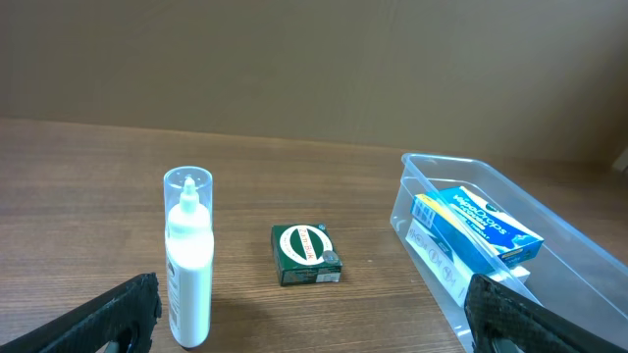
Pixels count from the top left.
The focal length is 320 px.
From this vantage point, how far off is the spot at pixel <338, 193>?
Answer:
Looking through the camera, the spot at pixel <338, 193> is about 47.7 centimeters away.
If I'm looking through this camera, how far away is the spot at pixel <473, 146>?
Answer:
The estimated depth of the spot at pixel <473, 146> from the camera is 71.2 centimeters.
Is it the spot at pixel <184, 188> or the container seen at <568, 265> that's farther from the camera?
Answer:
As for the spot at pixel <184, 188> and the container seen at <568, 265>, the farther away is the container seen at <568, 265>.
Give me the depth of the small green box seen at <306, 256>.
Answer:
The estimated depth of the small green box seen at <306, 256> from the camera is 32.1 centimeters.
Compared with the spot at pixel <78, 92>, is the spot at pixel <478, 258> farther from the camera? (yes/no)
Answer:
No.
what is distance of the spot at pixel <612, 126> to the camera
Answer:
The spot at pixel <612, 126> appears at a camera distance of 75.5 centimeters.
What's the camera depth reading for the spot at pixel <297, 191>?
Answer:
By my estimate, the spot at pixel <297, 191> is 46.5 centimeters from the camera.
